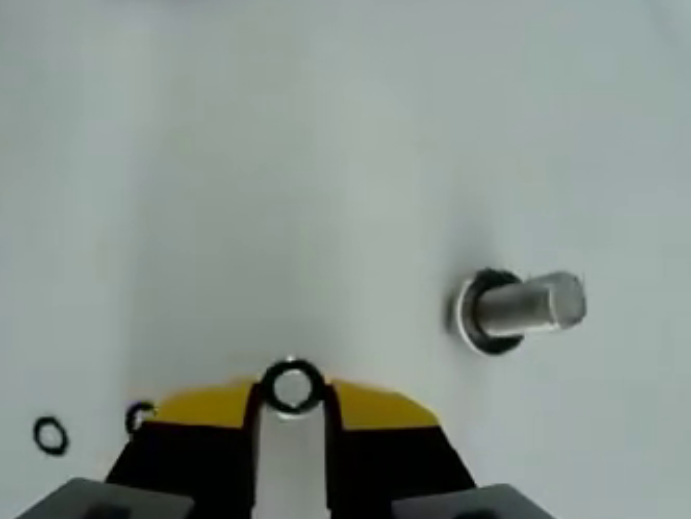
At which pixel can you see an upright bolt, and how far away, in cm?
(519, 301), 14.0 cm

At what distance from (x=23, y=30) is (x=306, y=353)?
232 millimetres

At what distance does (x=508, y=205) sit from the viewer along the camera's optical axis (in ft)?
0.650

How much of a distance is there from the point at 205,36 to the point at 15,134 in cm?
11.0

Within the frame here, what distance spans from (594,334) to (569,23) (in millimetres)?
186

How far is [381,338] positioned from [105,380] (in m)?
0.115

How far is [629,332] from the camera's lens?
0.651 feet

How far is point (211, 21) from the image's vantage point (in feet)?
0.629

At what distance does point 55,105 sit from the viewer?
0.173m

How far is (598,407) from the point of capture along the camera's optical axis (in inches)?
7.44

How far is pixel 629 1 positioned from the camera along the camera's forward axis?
0.247 m

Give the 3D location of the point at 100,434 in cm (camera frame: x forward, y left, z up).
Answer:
(15.5, 9.7, -7.7)

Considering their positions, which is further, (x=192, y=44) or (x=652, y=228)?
(x=652, y=228)

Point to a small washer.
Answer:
(294, 390)

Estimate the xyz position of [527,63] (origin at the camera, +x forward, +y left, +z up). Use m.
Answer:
(0.216, -0.106, 0.103)

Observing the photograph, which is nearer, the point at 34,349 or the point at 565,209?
the point at 34,349

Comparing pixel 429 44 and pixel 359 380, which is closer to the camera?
pixel 359 380

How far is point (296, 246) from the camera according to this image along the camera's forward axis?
180 mm

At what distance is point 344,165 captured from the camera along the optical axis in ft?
0.620
